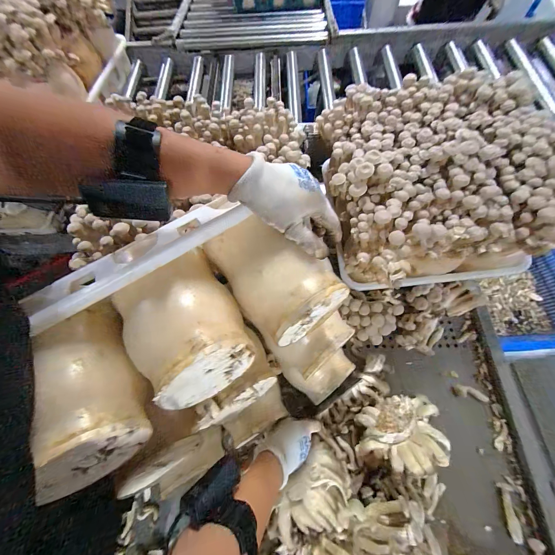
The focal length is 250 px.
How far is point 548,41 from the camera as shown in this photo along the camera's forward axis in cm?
98.9

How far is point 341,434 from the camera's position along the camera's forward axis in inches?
21.97

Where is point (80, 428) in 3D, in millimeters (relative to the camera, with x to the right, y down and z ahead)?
(-173, 132, 217)

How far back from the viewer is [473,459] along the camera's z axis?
1.823 ft

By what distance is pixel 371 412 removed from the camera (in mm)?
514

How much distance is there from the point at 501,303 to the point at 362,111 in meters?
0.950

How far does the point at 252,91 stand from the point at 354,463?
1387mm

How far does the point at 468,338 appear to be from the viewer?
642 millimetres

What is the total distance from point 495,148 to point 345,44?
883mm

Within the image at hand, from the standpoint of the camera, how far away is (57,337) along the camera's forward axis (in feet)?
0.858

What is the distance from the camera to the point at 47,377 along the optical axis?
23.7cm

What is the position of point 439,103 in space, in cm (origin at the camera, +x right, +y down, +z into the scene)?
(36.0, -38.8, 55.0)

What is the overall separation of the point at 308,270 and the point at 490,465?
0.660 meters

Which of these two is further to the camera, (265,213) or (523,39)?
(523,39)

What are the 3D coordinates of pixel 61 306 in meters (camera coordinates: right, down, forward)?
(-0.220, 0.029, 0.251)

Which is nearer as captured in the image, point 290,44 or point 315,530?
point 315,530

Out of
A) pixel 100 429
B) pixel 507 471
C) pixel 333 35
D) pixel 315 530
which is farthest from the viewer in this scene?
pixel 333 35

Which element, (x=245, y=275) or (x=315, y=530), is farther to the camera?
(x=315, y=530)

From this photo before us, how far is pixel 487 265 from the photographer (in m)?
0.599

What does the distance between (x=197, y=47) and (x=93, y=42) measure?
43.0 cm

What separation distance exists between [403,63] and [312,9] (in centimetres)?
55.9

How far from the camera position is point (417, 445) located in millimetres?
440

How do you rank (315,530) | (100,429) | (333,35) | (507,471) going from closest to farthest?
1. (100,429)
2. (315,530)
3. (507,471)
4. (333,35)
